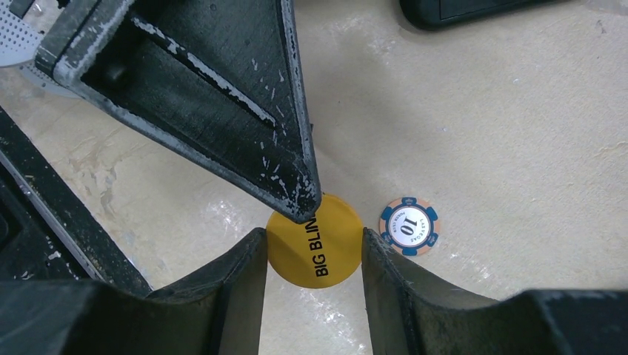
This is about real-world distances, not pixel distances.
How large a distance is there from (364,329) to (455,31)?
8.64 inches

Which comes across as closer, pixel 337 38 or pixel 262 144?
pixel 262 144

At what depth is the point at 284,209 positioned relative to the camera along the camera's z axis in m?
0.111

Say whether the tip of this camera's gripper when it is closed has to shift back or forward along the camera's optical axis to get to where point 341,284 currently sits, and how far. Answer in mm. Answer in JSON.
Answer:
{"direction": "forward", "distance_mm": 79}

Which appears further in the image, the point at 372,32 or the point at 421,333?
the point at 372,32

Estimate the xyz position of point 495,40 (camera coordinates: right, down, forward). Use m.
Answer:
(0.122, -0.099, 0.222)

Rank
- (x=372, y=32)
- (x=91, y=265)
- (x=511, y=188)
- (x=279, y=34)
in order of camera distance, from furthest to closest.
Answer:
(x=91, y=265) > (x=372, y=32) > (x=511, y=188) > (x=279, y=34)

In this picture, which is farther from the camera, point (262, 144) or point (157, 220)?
point (157, 220)

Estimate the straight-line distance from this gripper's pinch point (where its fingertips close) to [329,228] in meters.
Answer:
0.008

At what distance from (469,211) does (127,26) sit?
0.211 meters

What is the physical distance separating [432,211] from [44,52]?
20.7cm

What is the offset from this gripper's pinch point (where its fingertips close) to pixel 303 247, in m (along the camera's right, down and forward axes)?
(-0.006, 0.004, 0.002)

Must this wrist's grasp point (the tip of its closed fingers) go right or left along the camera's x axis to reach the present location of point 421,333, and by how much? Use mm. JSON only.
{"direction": "right", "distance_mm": 21}

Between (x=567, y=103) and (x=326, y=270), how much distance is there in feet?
0.643

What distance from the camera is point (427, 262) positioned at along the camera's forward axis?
21.9 cm

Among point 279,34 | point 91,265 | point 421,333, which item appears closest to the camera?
point 421,333

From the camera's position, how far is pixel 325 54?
0.791 feet

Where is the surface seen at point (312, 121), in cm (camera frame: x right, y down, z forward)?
(-0.6, -4.5, 23.9)

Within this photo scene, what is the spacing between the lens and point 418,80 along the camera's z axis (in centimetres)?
22.8

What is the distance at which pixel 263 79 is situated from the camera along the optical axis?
10.0 centimetres

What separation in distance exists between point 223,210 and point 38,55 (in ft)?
0.587

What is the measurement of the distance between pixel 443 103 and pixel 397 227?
0.093 metres

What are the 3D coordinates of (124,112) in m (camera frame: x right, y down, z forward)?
(-0.051, -0.018, 0.084)

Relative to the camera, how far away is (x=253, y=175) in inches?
4.17

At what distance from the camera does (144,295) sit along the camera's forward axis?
253mm

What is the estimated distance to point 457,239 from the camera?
21.7 centimetres

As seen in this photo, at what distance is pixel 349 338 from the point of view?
0.735ft
